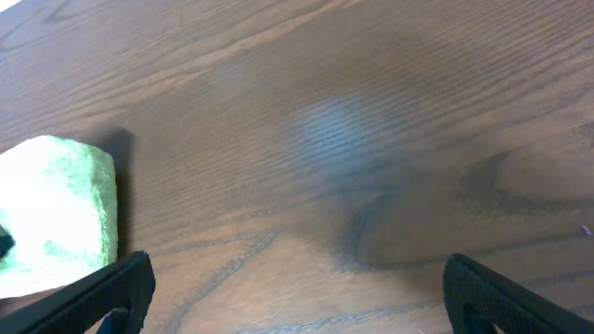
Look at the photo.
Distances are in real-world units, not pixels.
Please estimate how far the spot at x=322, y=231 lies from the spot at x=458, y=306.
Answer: Approx. 125 mm.
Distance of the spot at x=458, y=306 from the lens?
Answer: Approx. 86 mm.
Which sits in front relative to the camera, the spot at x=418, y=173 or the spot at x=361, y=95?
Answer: The spot at x=418, y=173.
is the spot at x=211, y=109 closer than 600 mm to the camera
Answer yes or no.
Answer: Yes.
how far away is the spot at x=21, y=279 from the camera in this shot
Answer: Approx. 231 mm.
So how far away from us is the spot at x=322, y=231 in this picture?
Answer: Approx. 208 mm.
